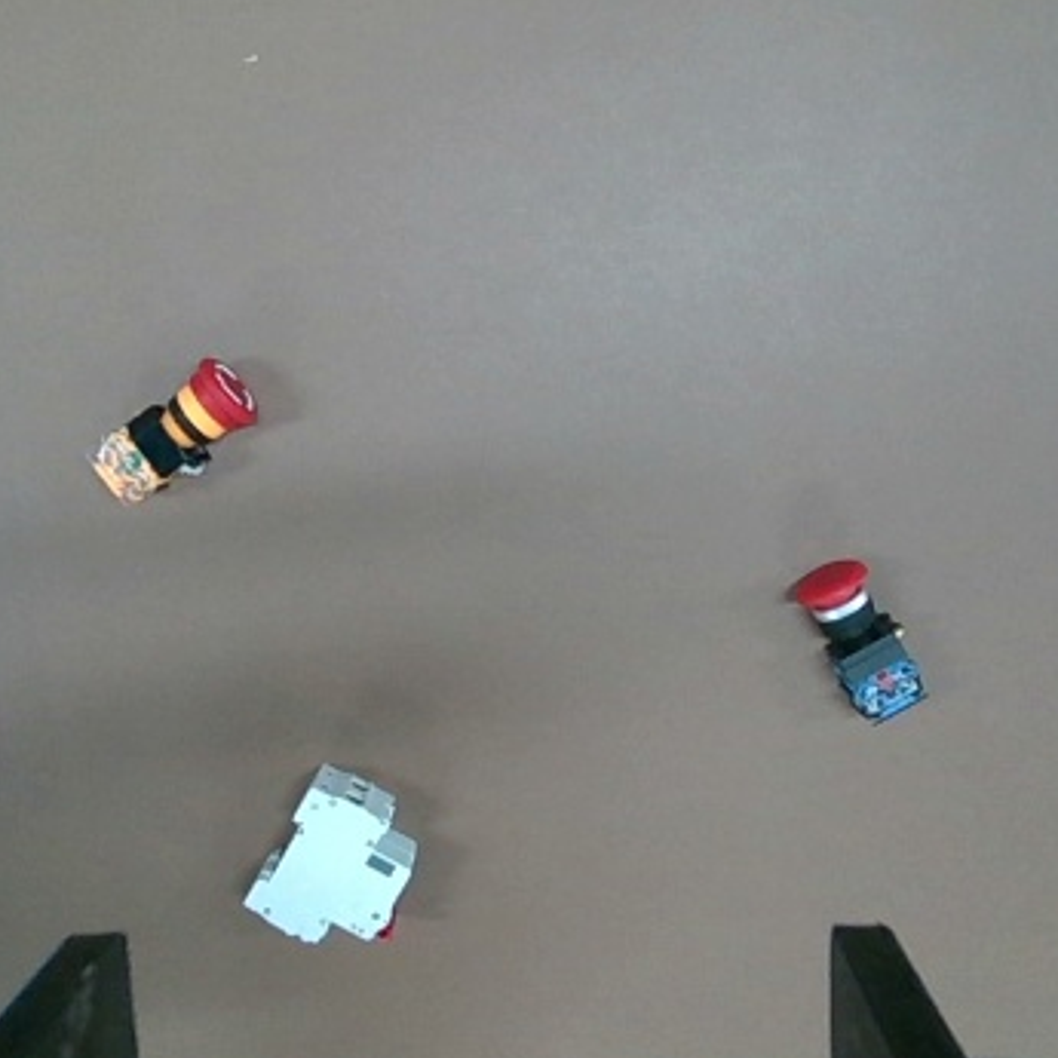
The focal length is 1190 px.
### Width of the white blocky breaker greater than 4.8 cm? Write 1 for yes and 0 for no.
1

